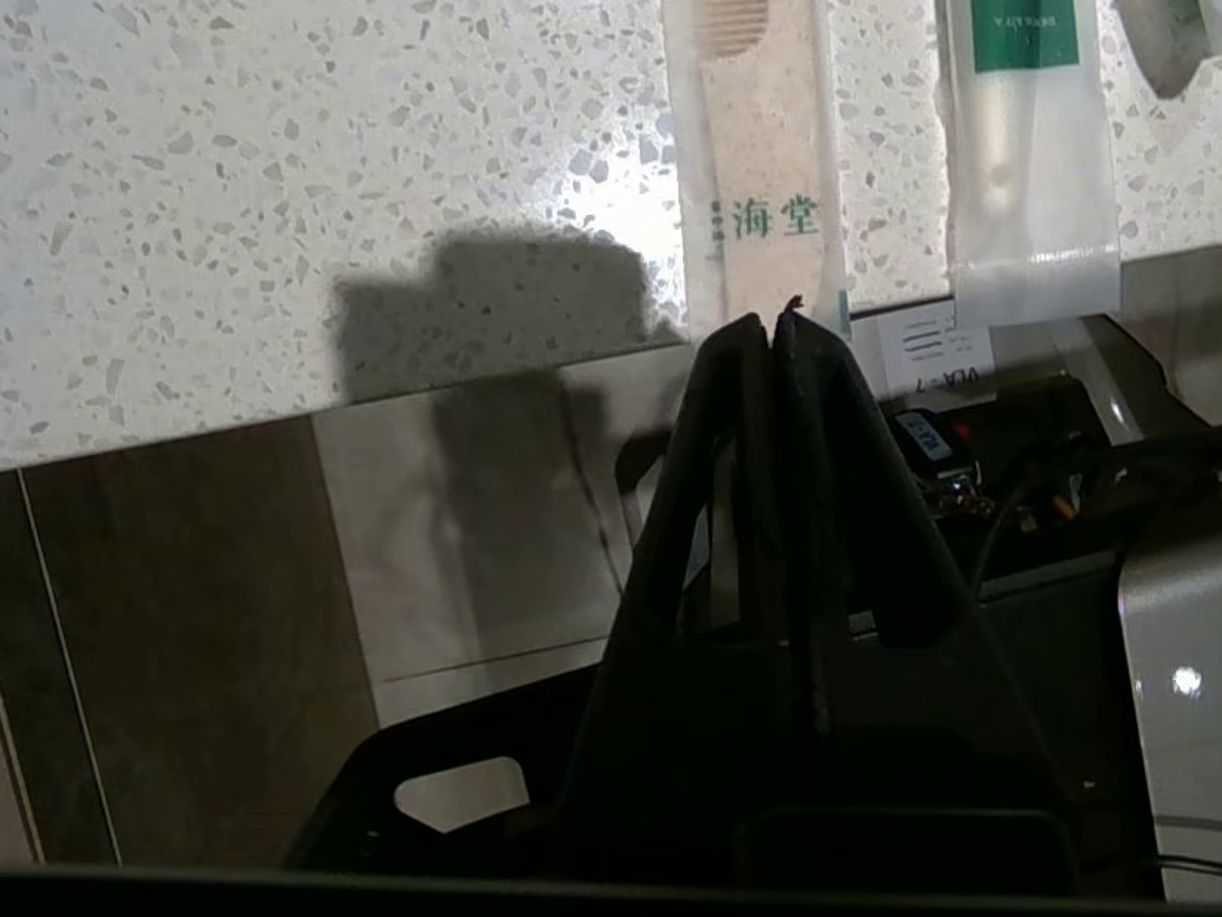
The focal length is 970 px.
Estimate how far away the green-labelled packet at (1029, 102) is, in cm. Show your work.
Actual size ≈ 3.8 cm
Edges: (949, 107), (1104, 99)
Apparent size = √((1104 − 949)² + (107 − 99)²) = 155 px
Depth = focal length × actual size ÷ apparent size = 970 × 3.8 ÷ 155 = 23.8 cm
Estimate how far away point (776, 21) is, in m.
0.22
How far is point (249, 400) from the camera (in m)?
0.22
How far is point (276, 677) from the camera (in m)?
0.86
